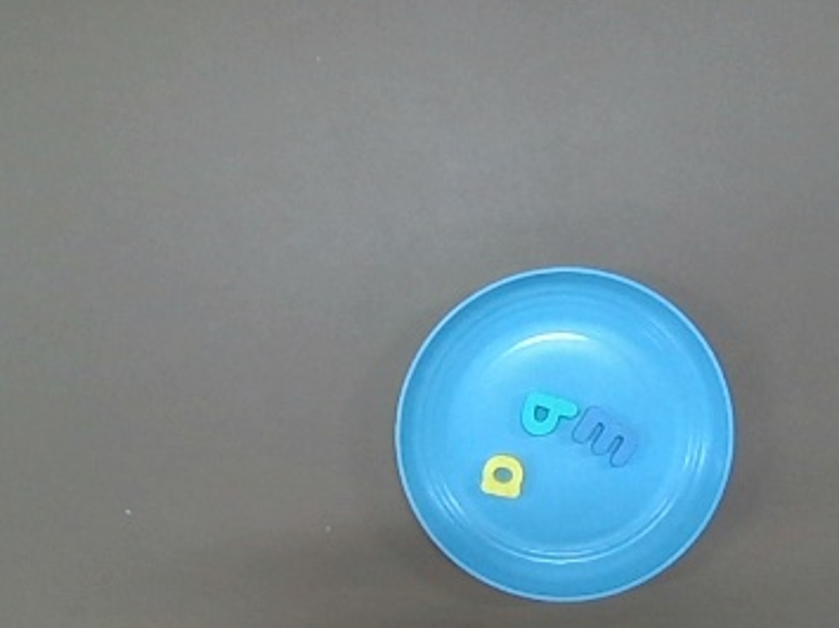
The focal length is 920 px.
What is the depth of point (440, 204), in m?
0.56
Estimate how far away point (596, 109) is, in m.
0.55
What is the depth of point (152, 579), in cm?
57.8
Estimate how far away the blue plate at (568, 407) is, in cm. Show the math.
Actual size ≈ 19.5 cm
Edges: (398, 435), (731, 435)
Size in pixels = 731 - 398 = 333 px
Distance from the camera = focal length · actual size / size in pixels = 920 · 19.5 / 333 = 53.9 cm
